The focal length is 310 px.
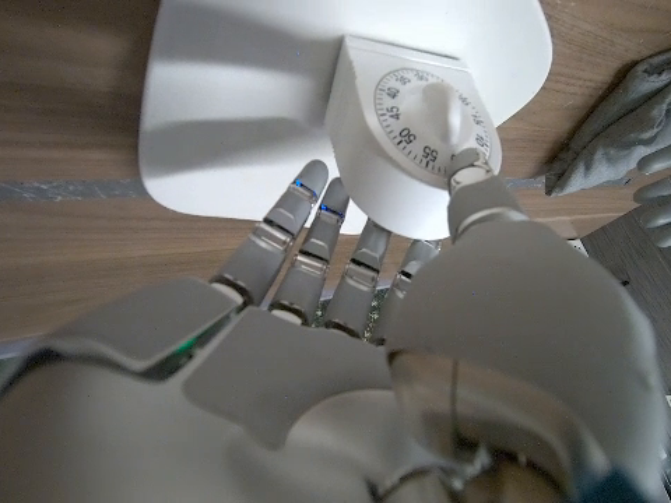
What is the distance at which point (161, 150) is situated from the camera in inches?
7.06

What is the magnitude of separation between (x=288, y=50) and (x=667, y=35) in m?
0.287

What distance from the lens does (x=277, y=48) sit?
152 millimetres

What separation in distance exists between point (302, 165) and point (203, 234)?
0.132 metres

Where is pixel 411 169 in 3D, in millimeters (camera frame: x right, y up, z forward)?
(29, 28, 115)

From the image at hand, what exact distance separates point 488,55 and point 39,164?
26.2cm

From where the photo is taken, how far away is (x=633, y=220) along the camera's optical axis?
176.0cm

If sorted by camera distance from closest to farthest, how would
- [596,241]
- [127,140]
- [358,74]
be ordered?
[358,74]
[127,140]
[596,241]

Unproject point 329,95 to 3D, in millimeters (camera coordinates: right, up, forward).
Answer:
(-3, 81, 179)

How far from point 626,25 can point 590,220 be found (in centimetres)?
54.5

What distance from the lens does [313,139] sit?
20.5 centimetres

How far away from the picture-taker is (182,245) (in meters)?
0.306

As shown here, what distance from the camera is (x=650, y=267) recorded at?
1.673 metres

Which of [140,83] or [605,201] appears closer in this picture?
[140,83]

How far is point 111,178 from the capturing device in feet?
0.705

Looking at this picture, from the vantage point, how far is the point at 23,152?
185 millimetres

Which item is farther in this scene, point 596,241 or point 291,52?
point 596,241

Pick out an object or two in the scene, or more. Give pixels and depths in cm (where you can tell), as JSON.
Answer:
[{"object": "plate", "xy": [221, 104], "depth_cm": 16.7}, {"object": "timer", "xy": [400, 133]}]
